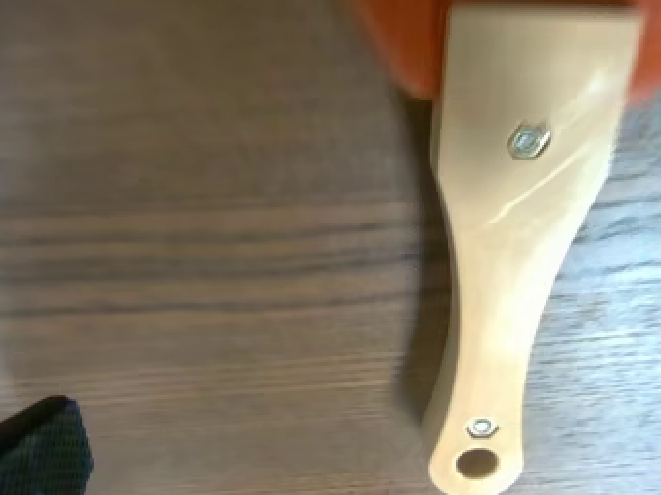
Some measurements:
For the TCP to reach the wooden handle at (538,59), what translation is needed in the TCP frame (cm)?
=> Right by 2.8 cm / up by 4.6 cm / forward by 4.4 cm.
For the TCP to reach the small hex bolt at (530,137), what translation is needed in the TCP frame (cm)?
=> Right by 2.8 cm / up by 3.1 cm / forward by 4.4 cm.
